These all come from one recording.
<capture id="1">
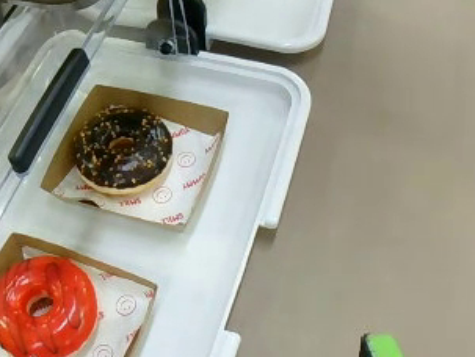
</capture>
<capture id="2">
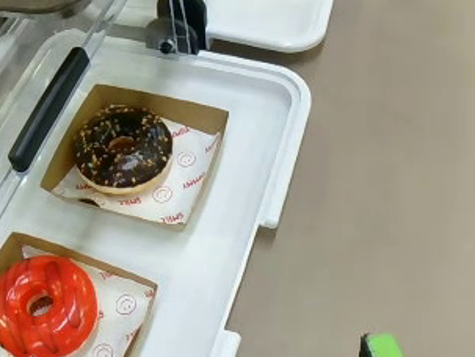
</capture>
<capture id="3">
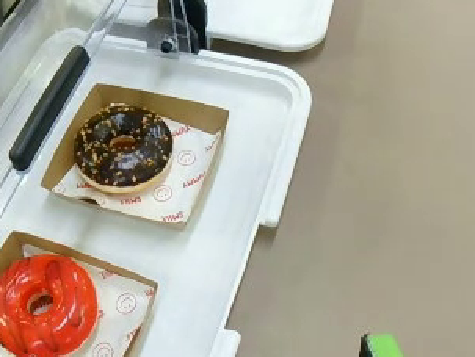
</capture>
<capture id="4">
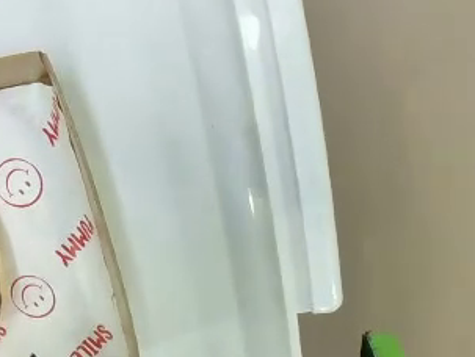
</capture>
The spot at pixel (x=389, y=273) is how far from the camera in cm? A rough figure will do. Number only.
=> 21
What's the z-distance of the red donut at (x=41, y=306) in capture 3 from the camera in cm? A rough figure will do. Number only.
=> 44
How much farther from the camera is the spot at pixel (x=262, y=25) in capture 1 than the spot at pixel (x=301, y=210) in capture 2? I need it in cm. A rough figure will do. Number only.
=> 12
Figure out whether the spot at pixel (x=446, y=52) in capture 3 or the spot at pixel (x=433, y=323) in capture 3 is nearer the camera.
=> spot at pixel (x=433, y=323) in capture 3
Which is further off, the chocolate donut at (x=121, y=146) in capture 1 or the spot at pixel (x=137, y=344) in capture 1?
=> chocolate donut at (x=121, y=146) in capture 1
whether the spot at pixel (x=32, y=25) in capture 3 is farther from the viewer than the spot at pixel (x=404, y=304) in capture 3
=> no
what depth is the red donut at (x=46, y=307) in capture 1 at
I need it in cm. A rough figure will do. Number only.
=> 43
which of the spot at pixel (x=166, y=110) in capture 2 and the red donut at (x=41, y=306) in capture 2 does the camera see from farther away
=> spot at pixel (x=166, y=110) in capture 2
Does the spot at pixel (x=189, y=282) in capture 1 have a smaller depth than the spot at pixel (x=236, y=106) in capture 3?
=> yes
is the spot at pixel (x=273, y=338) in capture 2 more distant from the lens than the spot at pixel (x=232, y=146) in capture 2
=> no
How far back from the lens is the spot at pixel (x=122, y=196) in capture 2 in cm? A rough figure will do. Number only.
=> 50
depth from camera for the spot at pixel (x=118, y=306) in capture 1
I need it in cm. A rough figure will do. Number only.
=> 45
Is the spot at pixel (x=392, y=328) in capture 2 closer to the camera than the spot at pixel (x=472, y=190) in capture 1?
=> yes
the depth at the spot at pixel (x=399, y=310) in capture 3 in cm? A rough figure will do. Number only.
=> 47
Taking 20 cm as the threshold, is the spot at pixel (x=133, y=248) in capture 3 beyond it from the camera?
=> yes
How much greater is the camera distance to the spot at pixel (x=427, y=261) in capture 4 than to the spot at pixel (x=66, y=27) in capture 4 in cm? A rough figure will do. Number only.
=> 4
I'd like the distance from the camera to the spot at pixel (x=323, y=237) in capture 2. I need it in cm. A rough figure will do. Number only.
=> 51
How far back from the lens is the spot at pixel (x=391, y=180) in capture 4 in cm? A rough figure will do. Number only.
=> 20
